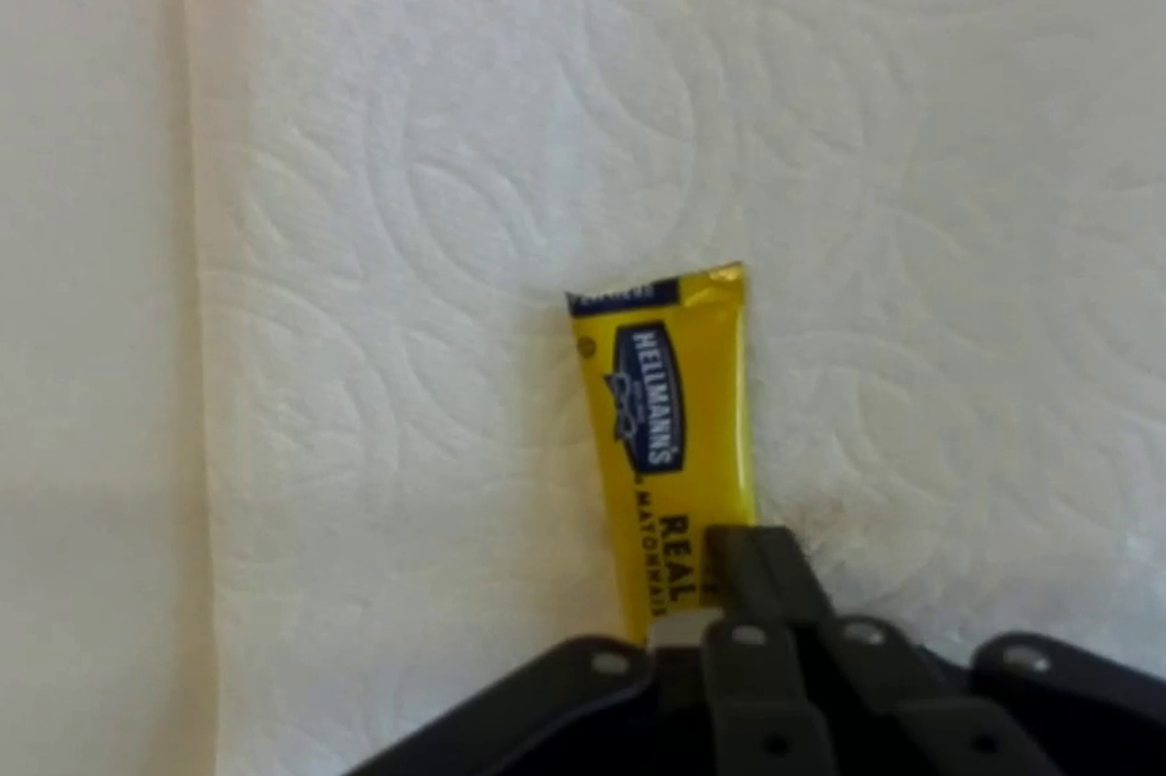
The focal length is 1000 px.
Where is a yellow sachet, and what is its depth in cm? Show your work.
Pixel: (661, 328)
Opposite edges: (600, 467), (748, 441)
Size in the image = √((748 - 600)² + (467 - 441)²) = 150 px
Real size ≈ 2.5 cm
Distance = focal length · real size / size in the image = 1000 · 2.5 / 150 = 16.7 cm
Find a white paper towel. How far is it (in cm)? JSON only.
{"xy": [1060, 179], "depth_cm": 14.6}
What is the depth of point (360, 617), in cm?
18.9
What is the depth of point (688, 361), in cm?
16.4
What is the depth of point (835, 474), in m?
0.172
